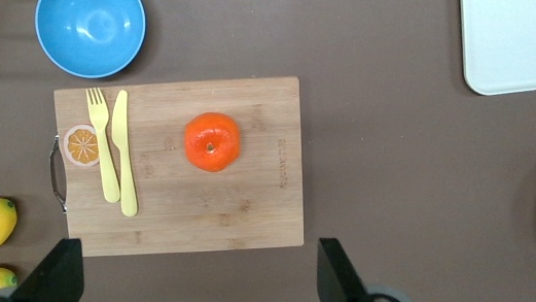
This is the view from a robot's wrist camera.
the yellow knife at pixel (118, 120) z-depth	54 centimetres
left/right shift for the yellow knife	left 14 centimetres
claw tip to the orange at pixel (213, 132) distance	32 centimetres
